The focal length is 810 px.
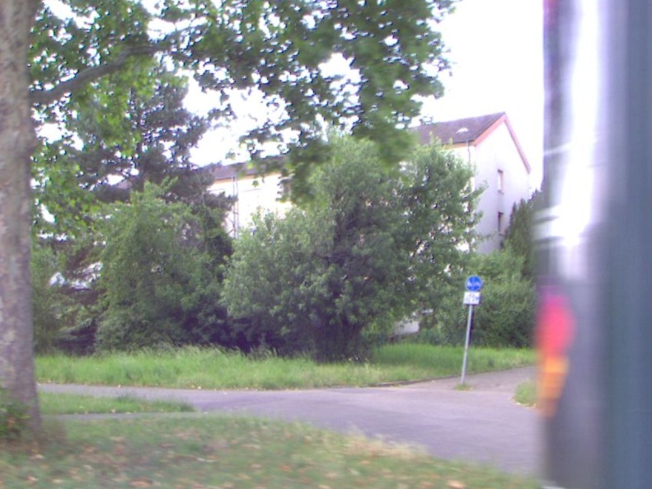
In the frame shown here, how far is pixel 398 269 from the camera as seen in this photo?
1064 inches

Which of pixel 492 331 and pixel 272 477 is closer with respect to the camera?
pixel 272 477

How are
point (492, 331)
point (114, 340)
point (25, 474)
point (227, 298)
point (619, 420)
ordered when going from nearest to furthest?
point (619, 420) → point (25, 474) → point (227, 298) → point (114, 340) → point (492, 331)

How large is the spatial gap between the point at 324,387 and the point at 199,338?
11.3 m

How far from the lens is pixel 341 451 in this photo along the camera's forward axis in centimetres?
1016

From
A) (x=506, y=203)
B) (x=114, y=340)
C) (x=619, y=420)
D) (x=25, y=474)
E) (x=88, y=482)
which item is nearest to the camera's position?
(x=619, y=420)

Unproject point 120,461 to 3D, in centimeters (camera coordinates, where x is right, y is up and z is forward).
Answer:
(-221, -223, 834)

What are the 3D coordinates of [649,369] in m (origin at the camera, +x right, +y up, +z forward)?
(1.50, -0.57, 3.93)

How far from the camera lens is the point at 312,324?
2841 centimetres

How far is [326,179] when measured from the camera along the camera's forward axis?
25788mm

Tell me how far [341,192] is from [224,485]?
19270 millimetres

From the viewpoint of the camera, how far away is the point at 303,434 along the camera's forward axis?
11.1 metres

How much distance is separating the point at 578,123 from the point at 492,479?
4996mm

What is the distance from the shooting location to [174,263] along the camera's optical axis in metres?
31.4

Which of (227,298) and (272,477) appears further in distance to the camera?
(227,298)

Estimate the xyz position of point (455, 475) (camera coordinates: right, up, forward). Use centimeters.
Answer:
(137, -236, 857)

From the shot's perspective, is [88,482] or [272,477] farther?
[272,477]

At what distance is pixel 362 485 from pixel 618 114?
15.7 ft

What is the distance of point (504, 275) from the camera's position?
4635 centimetres

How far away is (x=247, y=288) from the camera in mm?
27471

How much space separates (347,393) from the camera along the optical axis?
64.6ft

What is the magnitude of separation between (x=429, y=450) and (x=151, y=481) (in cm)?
386

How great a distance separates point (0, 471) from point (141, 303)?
90.7 feet
